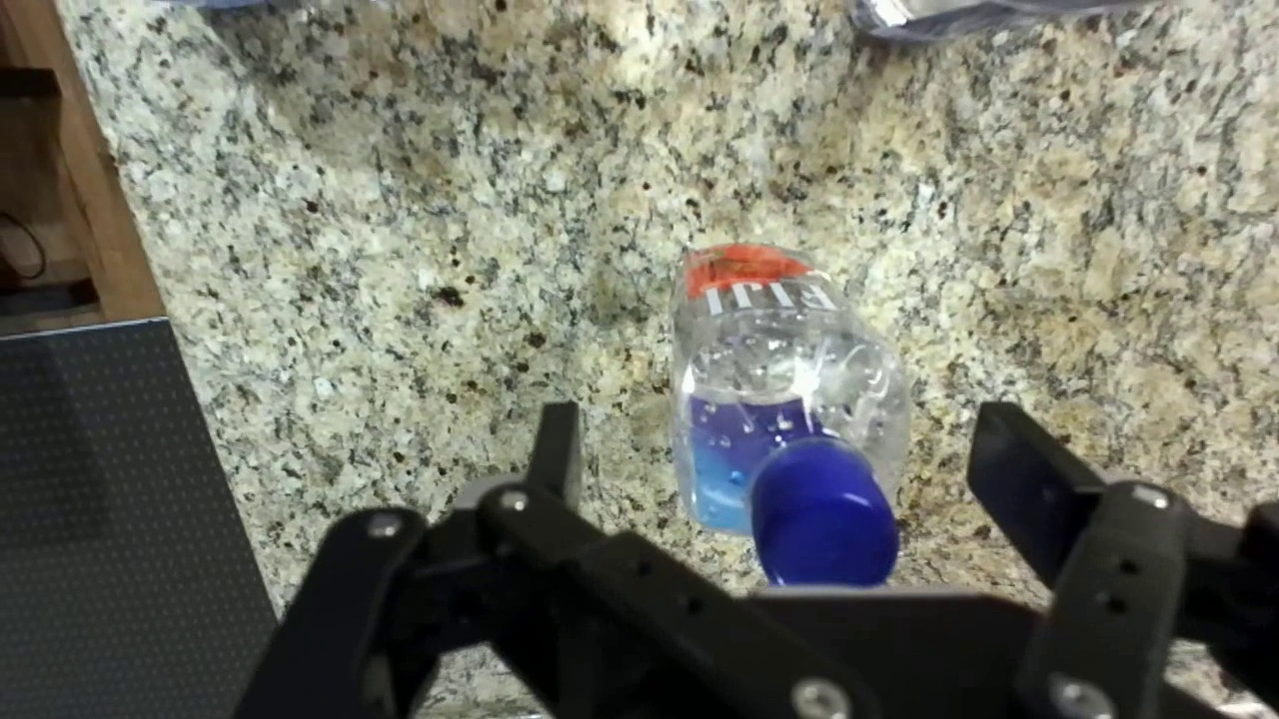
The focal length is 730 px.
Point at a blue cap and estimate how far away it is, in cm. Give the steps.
Location: (824, 514)
Opposite edges: (750, 511), (891, 511)
Size in the image = 891 - 750 = 141 px
Physical size ≈ 3.0 cm
Distance = focal length · physical size / size in the image = 730 · 3.0 / 141 = 15.5 cm
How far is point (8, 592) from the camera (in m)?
1.440
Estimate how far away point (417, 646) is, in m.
0.112
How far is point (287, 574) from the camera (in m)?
0.375
